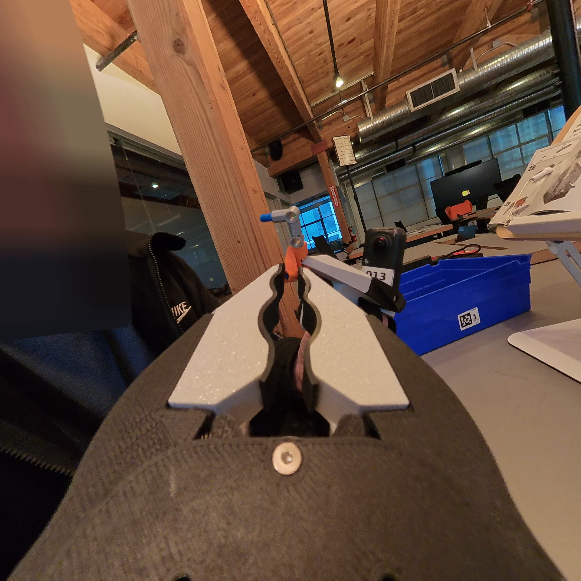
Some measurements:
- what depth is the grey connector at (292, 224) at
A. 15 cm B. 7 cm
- A
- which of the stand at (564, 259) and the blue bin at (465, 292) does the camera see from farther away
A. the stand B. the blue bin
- B
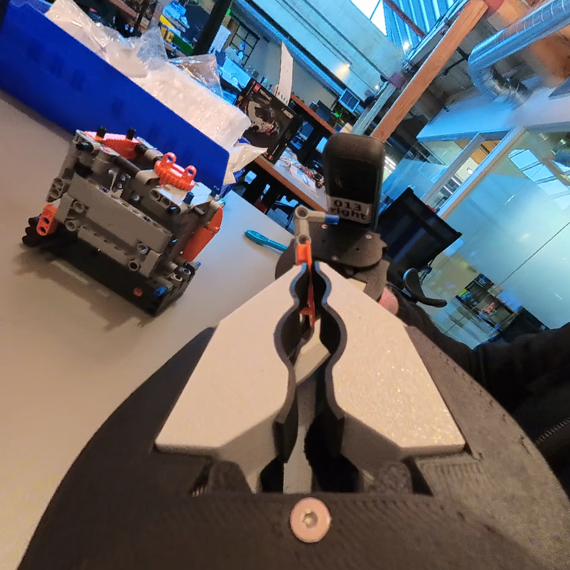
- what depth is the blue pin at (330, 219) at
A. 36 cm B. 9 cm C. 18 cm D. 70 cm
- C
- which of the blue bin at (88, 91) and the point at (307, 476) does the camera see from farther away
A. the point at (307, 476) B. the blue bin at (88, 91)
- B
